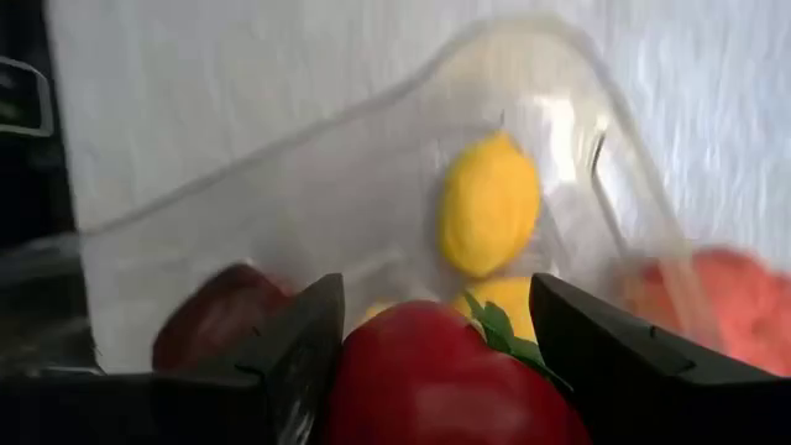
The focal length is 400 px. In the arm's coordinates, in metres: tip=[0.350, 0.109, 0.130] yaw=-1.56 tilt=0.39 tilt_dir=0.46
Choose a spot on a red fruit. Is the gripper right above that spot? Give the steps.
Red fruit: pixel (429, 388)
Going straight down, the gripper lands at: (435, 292)
Error right in the image ≈ 0.002 m
Error up in the image ≈ -0.010 m
Image right, in the arm's axes = (cos(yaw), sin(yaw)) = (cos(-1.56), sin(-1.56)) = (0.011, -1.000)
Image up, in the arm's axes = (-sin(yaw), cos(yaw)) = (1.000, 0.011)
Move = error right × image right + error up × image up = 0.002 × (0.011, -1.000) + (-0.010) × (1.000, 0.011) = (-0.010, -0.002) m
New position = tip + move = (0.350, 0.109) + (-0.010, -0.002) = (0.340, 0.107) m
Length of the move = √((-0.010)² + (-0.002)²) = 0.010 m
Lined up (within 0.02 m)? 0.010 < 0.02, so yes
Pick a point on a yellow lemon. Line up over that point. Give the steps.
Yellow lemon: pixel (490, 193)
Going straight down, the gripper lands at: (435, 292)
Error right in the image ≈ 0.018 m
Error up in the image ≈ 0.032 m
Image right, in the arm's axes = (cos(yaw), sin(yaw)) = (cos(-1.56), sin(-1.56)) = (0.011, -1.000)
Image up, in the arm's axes = (-sin(yaw), cos(yaw)) = (1.000, 0.011)
Move = error right × image right + error up × image up = 0.018 × (0.011, -1.000) + 0.032 × (1.000, 0.011) = (0.032, -0.018) m
New position = tip + move = (0.350, 0.109) + (0.032, -0.018) = (0.382, 0.091) m
Length of the move = √(0.032² + (-0.018)²) = 0.037 m
Lined up to begin with (within 0.02 m)? 0.037 ≥ 0.02, so no
